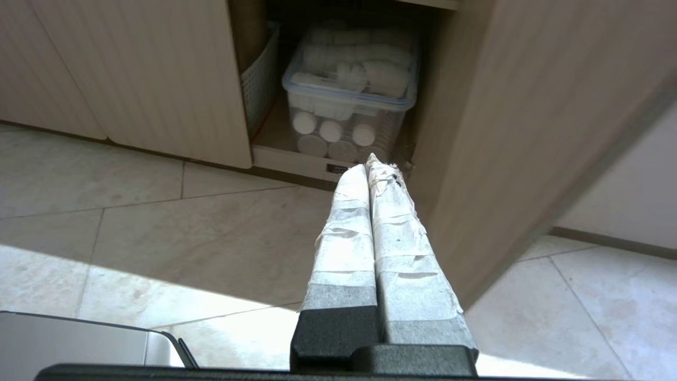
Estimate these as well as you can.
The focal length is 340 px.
Q1. How far into the scene is point column 309, row 103, counting from the camera, in inches? Answer in JSON.
A1. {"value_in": 31.4}

Q2. Can you tell if point column 493, row 327 is more than 20in away from the camera? Answer in JSON.
A2. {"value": true}

Q3. Which of these two is further from the camera: point column 649, row 60, point column 426, row 214? Answer in JSON.
A3. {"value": "point column 426, row 214"}

Q4. am i right that point column 218, row 328 is further from camera than point column 168, row 120
Answer in JSON.
A4. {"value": false}

Q5. From this vantage point, how far off is point column 671, row 209, in inches? Answer in JSON.
A5. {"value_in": 30.3}

